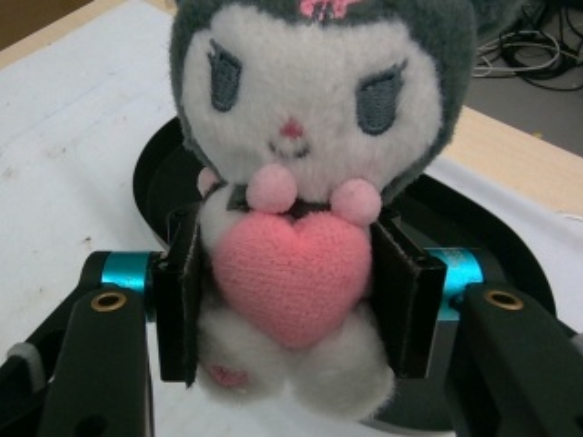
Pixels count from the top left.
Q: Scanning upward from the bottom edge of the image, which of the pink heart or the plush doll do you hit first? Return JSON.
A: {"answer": "the pink heart"}
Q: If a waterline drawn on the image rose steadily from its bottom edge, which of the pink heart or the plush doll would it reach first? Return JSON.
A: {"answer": "the pink heart"}
